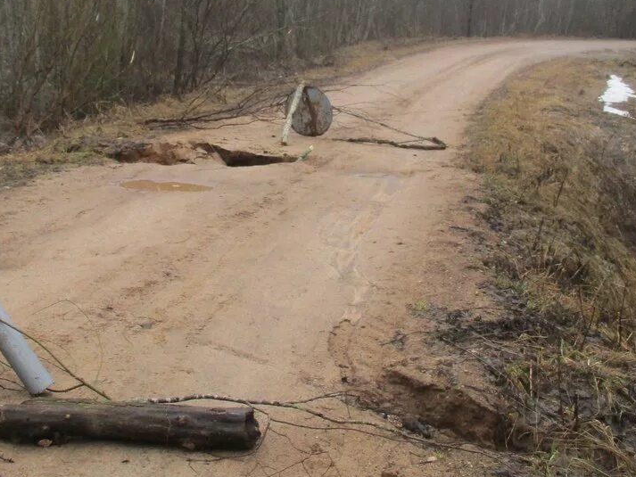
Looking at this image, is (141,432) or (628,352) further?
(628,352)

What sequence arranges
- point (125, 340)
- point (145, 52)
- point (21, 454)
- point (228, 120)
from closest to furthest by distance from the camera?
point (21, 454), point (125, 340), point (228, 120), point (145, 52)

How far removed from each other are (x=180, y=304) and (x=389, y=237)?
94.9 inches

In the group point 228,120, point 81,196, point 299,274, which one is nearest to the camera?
point 299,274

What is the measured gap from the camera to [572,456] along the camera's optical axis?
4431 mm

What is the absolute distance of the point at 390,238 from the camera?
7.55 m

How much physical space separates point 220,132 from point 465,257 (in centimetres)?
589

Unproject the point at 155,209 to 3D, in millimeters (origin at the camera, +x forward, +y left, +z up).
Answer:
(8162, 1584, 287)

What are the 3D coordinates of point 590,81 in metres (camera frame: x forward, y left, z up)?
(22.63, -7.15, 4.13)

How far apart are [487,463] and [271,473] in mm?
1099

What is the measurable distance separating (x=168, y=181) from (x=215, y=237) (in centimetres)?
232

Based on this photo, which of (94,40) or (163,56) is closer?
(94,40)

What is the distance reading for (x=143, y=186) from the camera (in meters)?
9.13

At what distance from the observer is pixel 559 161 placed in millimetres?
11953

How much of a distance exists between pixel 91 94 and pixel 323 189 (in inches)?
252

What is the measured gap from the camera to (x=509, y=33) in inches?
1848

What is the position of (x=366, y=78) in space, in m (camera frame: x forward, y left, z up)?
(20.84, -1.17, 3.95)

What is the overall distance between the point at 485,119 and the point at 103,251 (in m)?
9.05

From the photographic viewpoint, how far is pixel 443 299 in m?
6.11

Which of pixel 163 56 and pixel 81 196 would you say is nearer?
pixel 81 196

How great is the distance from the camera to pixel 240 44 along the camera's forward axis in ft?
52.7

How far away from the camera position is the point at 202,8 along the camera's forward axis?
16782mm

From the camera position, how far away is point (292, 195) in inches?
353
